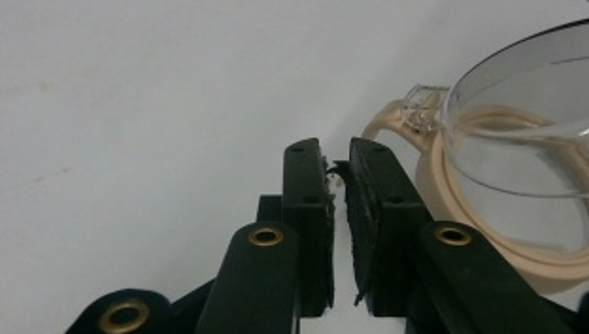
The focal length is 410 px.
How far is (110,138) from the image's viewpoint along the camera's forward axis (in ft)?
0.83

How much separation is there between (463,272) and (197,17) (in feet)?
1.05

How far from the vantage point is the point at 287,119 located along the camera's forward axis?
0.28 metres

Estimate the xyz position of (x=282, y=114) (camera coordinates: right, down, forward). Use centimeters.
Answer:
(-0.8, -3.6, 28.6)

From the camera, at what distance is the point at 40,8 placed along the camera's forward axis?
1.032ft

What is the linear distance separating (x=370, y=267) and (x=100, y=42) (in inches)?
11.47

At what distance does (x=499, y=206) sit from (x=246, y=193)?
6.53 inches

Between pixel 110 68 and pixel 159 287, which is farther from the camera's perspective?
pixel 110 68

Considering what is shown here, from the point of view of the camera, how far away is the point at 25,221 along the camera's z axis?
21.6 centimetres

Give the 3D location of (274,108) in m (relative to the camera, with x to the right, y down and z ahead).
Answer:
(-0.014, -0.041, 0.288)

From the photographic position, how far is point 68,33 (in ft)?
0.99

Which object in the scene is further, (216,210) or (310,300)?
(216,210)

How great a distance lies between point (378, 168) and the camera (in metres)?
0.10

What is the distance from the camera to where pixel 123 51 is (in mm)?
300

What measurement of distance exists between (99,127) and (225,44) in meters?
0.12

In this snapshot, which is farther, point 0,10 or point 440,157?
point 0,10

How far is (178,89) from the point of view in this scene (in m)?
0.28
